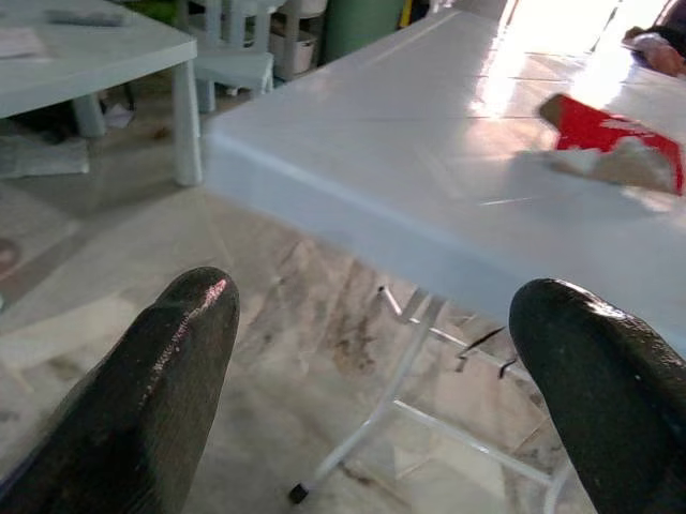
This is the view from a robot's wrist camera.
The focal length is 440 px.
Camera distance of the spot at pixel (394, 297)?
~1238 mm
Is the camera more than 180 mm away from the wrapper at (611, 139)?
yes
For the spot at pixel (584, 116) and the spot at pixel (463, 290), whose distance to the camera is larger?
the spot at pixel (584, 116)
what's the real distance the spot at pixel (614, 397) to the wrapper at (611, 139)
~325 mm
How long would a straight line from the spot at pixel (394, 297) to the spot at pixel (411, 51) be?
~809 mm
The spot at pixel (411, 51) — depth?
~520 mm
